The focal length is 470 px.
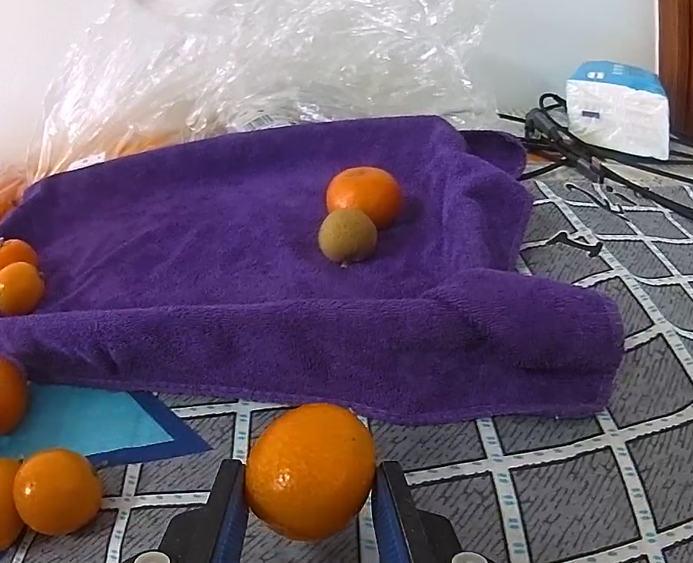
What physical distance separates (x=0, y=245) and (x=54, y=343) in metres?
0.138

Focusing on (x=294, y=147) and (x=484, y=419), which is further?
(x=294, y=147)

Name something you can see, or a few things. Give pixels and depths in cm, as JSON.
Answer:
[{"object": "purple towel", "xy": [224, 306], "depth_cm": 16.1}]

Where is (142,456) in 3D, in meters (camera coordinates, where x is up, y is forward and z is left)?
(-0.064, 0.156, 0.076)

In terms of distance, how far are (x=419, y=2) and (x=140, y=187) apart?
0.857ft

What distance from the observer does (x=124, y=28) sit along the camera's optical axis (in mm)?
350

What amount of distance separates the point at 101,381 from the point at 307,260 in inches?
4.47

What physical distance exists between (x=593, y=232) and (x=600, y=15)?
0.363 m

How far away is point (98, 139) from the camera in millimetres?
395

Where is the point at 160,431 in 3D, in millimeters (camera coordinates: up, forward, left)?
(-56, 165, 71)

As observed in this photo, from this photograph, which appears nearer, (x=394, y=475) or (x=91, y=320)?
(x=394, y=475)

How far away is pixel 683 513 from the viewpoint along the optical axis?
0.344 ft

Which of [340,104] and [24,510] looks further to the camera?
[340,104]

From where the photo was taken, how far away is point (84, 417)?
0.572 feet

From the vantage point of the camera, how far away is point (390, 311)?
0.489 feet

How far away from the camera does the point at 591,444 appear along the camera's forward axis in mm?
134

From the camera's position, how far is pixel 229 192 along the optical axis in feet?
1.062

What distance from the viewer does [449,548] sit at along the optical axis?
0.252 feet
